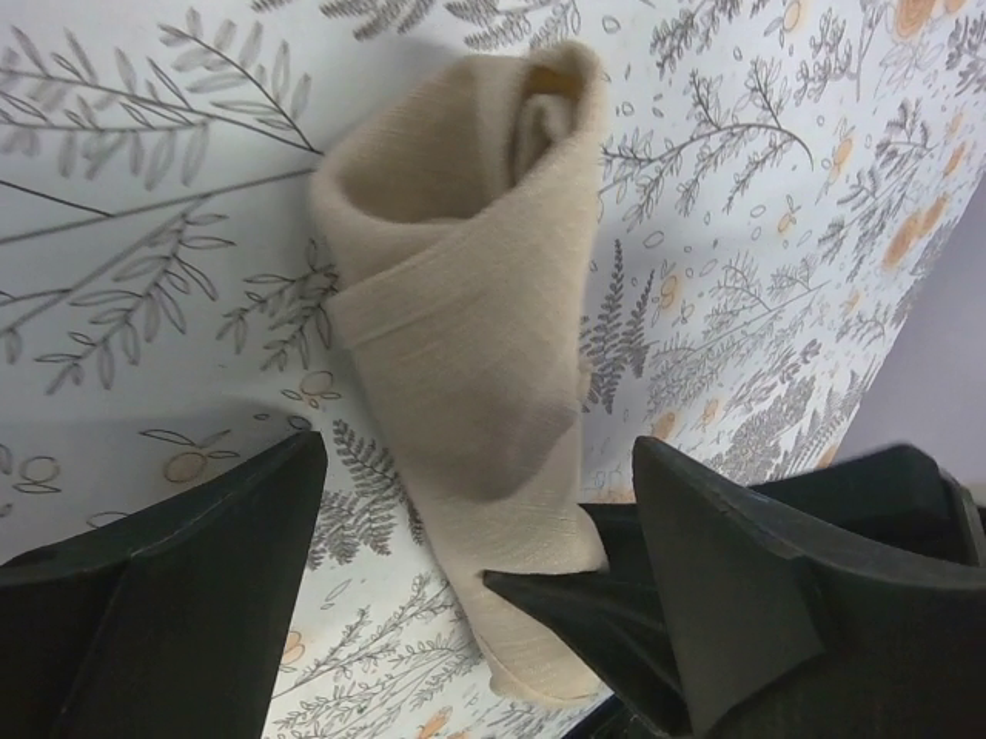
Along the tool axis, the beige napkin at [453, 207] sits beyond the tool tip by 3.3 cm.
The left/right gap between the gripper fingers and the beige napkin at [453, 207] measures 0.5 cm left.
